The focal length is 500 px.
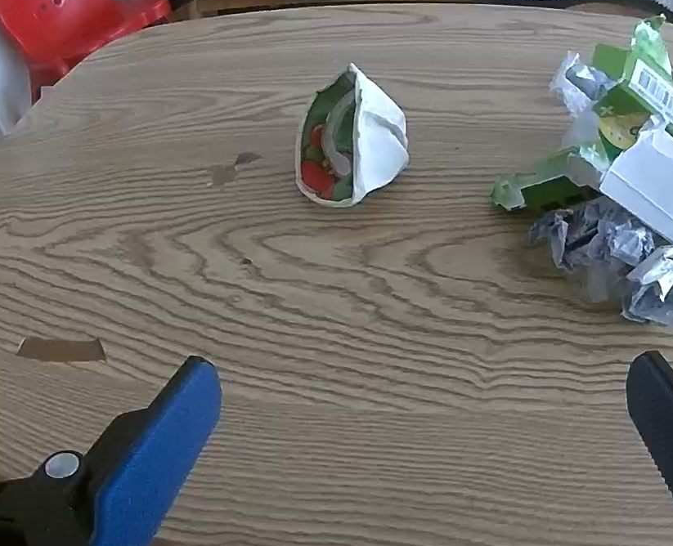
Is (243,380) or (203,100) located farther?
(203,100)

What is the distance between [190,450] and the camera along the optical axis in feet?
0.33

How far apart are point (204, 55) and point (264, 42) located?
2.56 inches

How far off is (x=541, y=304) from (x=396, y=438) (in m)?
0.10

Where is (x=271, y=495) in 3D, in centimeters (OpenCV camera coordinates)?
(-3.2, 9.8, 20.6)

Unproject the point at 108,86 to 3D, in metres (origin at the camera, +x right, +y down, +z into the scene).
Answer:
(-0.247, -0.185, 0.463)

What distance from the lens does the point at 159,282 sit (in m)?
0.29

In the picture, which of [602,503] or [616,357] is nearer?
[602,503]

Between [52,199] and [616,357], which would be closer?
[616,357]

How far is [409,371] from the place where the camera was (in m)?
0.23

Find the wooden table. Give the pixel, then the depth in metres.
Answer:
(335, 309), 0.263 metres

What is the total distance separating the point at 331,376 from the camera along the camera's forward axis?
239 millimetres

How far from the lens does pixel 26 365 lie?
261 mm

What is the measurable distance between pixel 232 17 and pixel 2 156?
305 millimetres

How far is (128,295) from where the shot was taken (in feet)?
0.94

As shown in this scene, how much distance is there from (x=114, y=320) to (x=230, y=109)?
20.8 cm

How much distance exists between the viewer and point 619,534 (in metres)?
0.17

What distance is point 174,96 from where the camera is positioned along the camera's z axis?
42.5 centimetres
